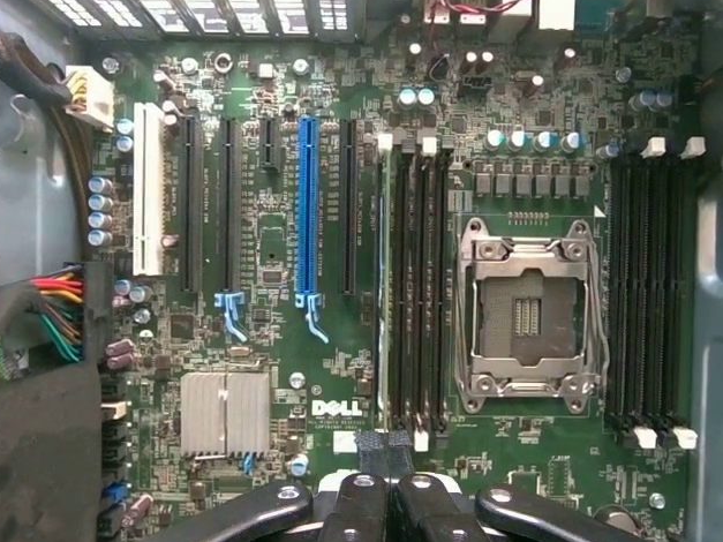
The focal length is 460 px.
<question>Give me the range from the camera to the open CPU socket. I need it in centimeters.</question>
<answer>About 24.2 cm</answer>
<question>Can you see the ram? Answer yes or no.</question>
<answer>Yes</answer>
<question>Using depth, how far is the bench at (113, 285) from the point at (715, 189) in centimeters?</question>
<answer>Not visible</answer>
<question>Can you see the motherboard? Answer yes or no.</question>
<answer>Yes</answer>
